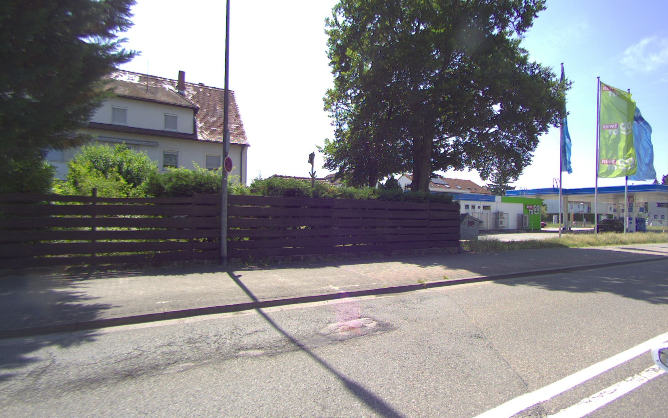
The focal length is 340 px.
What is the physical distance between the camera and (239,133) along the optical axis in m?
28.6

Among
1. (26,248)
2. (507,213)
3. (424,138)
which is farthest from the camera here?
(507,213)

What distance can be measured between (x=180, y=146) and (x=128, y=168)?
7.31m

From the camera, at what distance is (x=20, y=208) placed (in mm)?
7077

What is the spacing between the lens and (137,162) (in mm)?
20282

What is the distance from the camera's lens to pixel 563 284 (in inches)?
309

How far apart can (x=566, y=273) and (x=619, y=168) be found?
54.7 feet

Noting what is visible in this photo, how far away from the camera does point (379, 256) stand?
11482 mm

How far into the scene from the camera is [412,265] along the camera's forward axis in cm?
967

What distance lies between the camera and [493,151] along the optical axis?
18.1 m

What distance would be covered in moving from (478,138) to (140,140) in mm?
22290

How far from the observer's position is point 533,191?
42.8 m

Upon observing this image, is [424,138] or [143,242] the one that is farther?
[424,138]

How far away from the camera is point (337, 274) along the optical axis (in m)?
7.92

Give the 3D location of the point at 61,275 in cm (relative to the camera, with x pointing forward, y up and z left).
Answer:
(713, -128, 572)

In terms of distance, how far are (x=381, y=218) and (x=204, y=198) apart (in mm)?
6742

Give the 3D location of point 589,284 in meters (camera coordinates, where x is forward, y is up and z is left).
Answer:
(7.73, -1.58, -5.72)

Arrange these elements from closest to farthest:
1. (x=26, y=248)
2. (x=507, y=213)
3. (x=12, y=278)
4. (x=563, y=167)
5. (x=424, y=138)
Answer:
(x=12, y=278) → (x=26, y=248) → (x=424, y=138) → (x=563, y=167) → (x=507, y=213)

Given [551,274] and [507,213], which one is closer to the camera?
[551,274]

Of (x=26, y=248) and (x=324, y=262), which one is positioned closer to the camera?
(x=26, y=248)

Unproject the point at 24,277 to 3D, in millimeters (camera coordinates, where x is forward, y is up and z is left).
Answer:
(6777, -1260, 6177)

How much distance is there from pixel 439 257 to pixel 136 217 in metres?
9.37

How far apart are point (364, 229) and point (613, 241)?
693 inches
